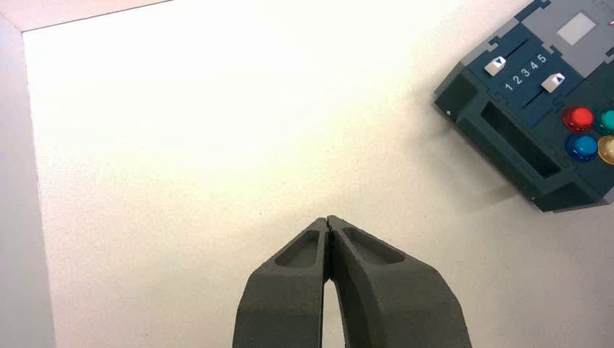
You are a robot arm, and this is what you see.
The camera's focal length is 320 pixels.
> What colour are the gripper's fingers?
Dark grey or black
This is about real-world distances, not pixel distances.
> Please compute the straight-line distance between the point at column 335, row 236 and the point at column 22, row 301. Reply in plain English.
39.7 centimetres or so.
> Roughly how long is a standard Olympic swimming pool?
50 metres
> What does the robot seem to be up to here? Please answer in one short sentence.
The gripper seems to be positioned near a control panel, perhaps to operate it.
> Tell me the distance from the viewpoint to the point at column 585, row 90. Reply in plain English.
Somewhere near 35.3 centimetres.
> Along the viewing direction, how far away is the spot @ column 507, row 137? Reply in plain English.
I'd estimate 35.5 centimetres.
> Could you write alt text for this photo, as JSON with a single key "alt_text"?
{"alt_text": "A dark two-fingered gripper over a pale surface, with a panel of sliders and colourful buttons at the upper right"}
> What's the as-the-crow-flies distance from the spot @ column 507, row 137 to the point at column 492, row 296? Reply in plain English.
They're about 19.1 centimetres apart.
